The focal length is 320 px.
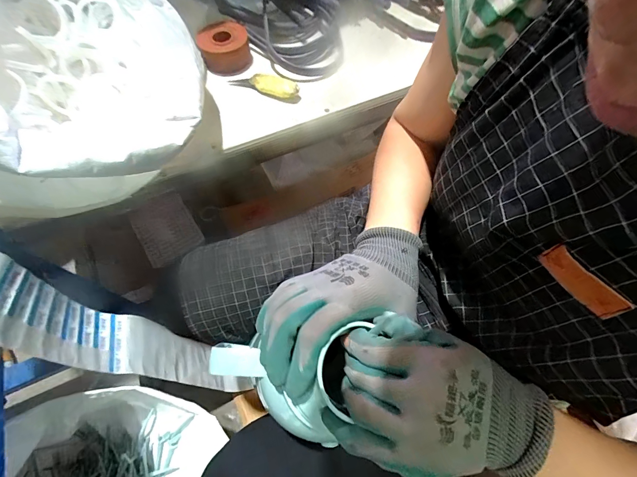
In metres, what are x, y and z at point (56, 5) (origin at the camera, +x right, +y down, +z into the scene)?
(-0.387, -0.345, 0.468)

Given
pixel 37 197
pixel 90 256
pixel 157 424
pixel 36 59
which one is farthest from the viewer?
pixel 90 256

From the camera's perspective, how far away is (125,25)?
0.496 meters

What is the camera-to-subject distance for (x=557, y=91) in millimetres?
198

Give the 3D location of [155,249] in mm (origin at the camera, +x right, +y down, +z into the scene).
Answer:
(-597, 41, 1161)

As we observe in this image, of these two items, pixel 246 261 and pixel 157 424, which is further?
pixel 157 424

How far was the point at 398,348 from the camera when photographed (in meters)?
0.226

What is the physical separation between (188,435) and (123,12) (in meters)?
0.751

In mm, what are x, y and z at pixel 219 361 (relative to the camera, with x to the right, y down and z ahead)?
(-93, 115, 296)

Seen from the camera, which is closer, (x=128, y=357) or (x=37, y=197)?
(x=37, y=197)

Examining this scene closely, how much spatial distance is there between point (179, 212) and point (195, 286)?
79.7cm

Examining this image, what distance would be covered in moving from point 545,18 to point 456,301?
250 mm

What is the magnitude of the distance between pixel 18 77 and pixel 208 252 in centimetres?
34.8

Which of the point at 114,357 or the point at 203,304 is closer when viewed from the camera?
the point at 203,304

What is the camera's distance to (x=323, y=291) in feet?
0.863

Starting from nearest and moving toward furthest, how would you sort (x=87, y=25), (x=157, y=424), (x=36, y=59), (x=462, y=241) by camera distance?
(x=462, y=241), (x=36, y=59), (x=87, y=25), (x=157, y=424)

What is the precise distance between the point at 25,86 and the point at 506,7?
1.896ft

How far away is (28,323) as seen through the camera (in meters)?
0.425

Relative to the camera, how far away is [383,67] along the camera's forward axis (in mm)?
786

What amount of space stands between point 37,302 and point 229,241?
0.286m

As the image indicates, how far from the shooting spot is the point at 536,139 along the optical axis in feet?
0.704

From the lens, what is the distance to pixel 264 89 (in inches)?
24.26

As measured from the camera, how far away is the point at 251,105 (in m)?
0.700
